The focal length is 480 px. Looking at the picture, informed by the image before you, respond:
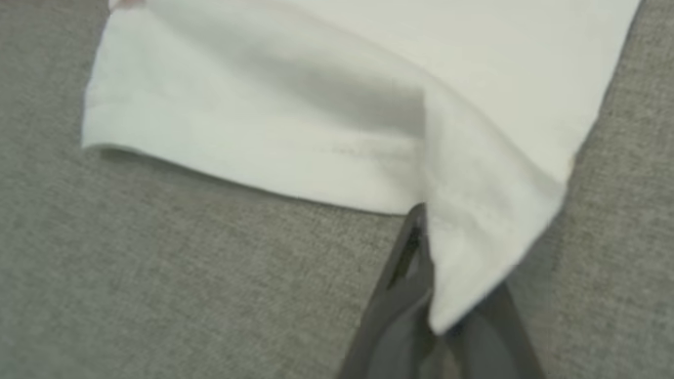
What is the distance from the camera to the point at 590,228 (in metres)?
0.084

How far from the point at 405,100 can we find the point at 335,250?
3.4cm

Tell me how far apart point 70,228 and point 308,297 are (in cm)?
7.1

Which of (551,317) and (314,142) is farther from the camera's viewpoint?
(314,142)

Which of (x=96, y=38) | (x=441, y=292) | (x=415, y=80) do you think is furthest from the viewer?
(x=96, y=38)

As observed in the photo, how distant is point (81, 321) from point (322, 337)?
0.063 m

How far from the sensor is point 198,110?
0.127 m

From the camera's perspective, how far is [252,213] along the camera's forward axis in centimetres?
11.3

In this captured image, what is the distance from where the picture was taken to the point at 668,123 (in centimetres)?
8.5

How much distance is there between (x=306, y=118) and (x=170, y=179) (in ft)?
0.125

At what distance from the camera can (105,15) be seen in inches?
6.42

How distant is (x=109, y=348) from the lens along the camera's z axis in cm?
11.8

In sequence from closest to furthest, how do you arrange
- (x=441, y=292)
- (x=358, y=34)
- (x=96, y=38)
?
(x=441, y=292), (x=358, y=34), (x=96, y=38)

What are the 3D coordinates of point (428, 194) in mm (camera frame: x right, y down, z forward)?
(17, 1, 88)

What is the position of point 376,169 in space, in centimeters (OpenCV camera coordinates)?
(0.9, -0.4, 10.4)

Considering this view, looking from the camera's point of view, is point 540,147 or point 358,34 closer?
point 540,147

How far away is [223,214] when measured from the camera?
4.58 inches

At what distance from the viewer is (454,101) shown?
3.55 inches

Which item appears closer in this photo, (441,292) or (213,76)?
(441,292)

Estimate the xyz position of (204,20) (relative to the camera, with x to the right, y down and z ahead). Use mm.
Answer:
(-33, -43, 127)

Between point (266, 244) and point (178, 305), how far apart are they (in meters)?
0.024

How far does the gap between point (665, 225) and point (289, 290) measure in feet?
0.244

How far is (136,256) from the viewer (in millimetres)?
123
